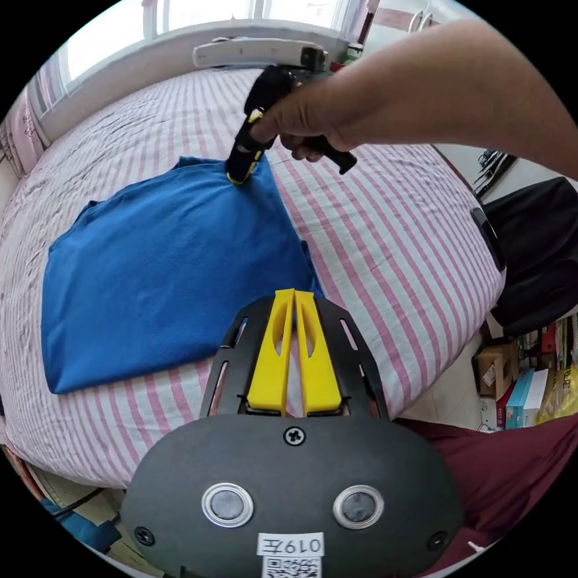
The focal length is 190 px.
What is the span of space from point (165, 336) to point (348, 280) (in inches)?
10.61

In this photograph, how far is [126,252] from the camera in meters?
0.235

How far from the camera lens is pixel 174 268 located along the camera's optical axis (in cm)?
24.0

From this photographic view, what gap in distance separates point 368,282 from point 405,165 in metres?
0.419

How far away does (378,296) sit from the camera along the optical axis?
0.263 meters

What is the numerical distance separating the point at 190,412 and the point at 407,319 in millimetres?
333

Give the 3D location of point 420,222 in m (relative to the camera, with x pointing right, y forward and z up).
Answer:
(0.283, 0.329, 0.144)

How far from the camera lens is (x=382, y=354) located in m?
0.233

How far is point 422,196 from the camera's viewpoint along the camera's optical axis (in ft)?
1.183

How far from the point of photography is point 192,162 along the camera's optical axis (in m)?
0.305

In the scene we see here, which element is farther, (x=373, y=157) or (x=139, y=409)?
(x=373, y=157)

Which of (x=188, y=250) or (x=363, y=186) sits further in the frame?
(x=363, y=186)

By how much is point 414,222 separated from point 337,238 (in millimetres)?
196

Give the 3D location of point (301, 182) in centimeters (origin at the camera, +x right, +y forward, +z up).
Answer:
(2.5, 32.6, 20.5)

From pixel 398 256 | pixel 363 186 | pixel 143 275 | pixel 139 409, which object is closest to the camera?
pixel 139 409

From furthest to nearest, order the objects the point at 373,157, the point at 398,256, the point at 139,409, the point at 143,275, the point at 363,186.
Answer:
the point at 373,157, the point at 363,186, the point at 398,256, the point at 143,275, the point at 139,409

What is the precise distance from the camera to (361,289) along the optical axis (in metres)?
0.264

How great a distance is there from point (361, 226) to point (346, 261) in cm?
8.2

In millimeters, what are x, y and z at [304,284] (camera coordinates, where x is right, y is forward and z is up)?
(21, 255, 7)

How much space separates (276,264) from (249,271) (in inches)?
1.53

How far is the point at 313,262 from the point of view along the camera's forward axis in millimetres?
273

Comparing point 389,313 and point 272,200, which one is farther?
point 272,200

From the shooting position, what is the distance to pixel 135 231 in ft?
0.815
